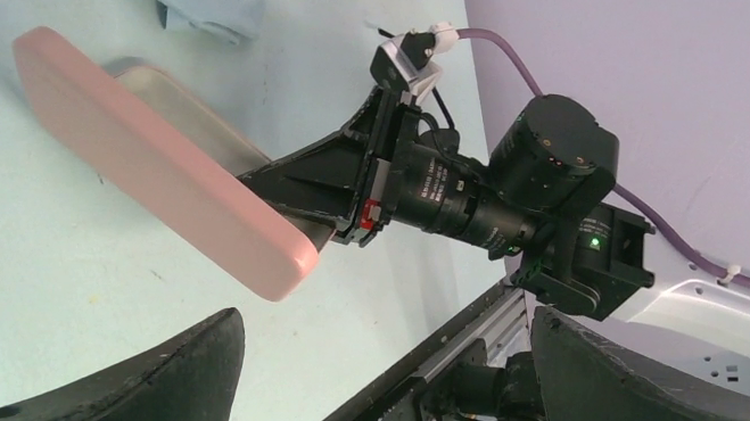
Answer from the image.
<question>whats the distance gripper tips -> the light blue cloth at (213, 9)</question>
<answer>~32.6 centimeters.</answer>
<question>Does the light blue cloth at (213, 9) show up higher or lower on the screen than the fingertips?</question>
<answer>Higher.</answer>
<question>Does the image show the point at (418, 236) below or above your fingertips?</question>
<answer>Above.</answer>
